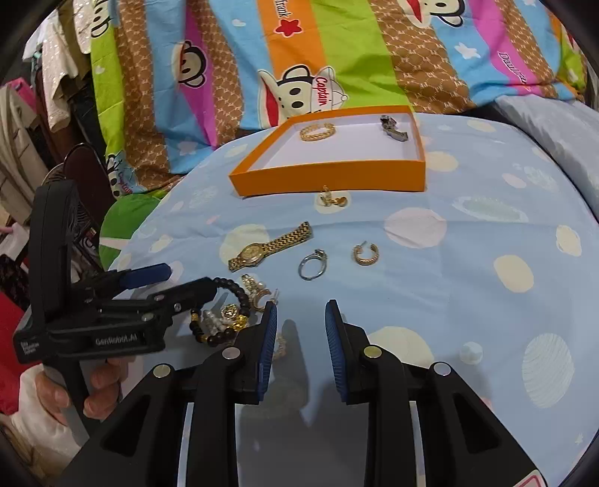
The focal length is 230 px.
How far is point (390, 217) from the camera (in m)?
0.174
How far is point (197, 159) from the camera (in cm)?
60.8
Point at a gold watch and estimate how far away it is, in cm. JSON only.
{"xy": [254, 252], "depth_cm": 19.3}
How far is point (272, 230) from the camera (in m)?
0.208
